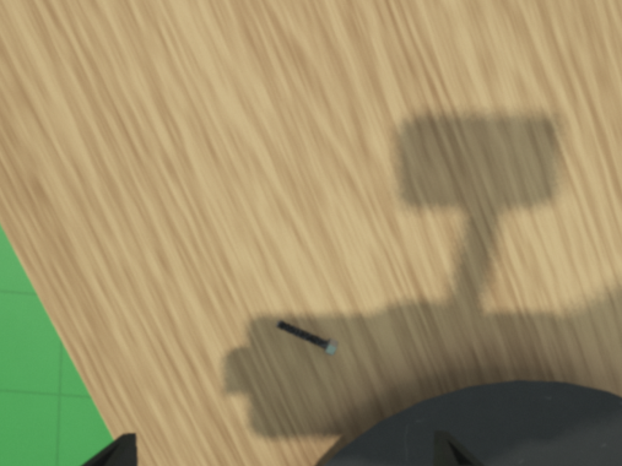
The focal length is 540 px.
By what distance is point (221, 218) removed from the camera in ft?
0.733

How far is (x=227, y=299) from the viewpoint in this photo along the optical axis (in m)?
0.229

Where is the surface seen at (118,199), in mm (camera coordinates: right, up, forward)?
(-78, 14, 221)

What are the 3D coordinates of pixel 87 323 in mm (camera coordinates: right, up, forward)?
(-93, -38, 229)

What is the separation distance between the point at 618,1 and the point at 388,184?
0.118m

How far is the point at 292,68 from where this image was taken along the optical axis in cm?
21.5

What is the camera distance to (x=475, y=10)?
8.38 inches

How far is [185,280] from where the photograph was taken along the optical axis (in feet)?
0.745

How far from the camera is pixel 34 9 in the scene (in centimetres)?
20.9

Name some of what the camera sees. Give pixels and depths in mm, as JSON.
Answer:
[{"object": "bolt", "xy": [309, 337], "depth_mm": 228}]

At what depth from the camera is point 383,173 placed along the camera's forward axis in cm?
22.2

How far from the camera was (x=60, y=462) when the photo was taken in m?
0.241
